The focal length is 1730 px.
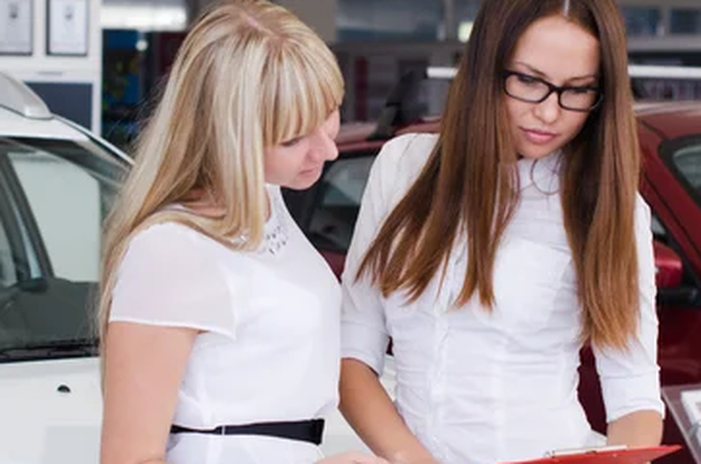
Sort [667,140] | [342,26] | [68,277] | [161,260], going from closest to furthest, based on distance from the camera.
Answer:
1. [161,260]
2. [68,277]
3. [667,140]
4. [342,26]

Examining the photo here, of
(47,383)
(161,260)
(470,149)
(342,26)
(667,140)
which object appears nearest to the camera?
(161,260)

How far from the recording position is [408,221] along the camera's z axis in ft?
7.82

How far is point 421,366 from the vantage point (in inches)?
91.7

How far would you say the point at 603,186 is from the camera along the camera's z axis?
2.34 metres

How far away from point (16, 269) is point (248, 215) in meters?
2.05

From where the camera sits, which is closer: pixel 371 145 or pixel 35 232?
pixel 35 232

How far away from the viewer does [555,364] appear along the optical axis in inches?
92.0

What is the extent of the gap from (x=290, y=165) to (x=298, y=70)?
0.38 feet

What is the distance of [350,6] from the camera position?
21.8 metres

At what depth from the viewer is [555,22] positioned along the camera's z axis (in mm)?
2317

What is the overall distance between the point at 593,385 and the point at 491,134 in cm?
223

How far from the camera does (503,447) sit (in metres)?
2.30

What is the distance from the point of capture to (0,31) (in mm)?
9710

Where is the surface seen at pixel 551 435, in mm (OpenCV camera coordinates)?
(268, 272, 2317)

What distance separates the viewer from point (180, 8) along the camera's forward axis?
20382mm

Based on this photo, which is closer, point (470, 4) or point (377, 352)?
point (377, 352)

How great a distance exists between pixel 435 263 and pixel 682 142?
265 cm

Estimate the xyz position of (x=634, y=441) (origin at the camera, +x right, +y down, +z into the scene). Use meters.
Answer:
(0.38, 0.28, 2.35)

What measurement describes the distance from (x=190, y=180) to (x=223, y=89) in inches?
4.6

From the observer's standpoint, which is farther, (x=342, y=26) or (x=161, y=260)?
(x=342, y=26)

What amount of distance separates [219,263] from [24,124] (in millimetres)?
2163

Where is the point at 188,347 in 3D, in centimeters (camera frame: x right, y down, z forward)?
(-18, 13, 196)
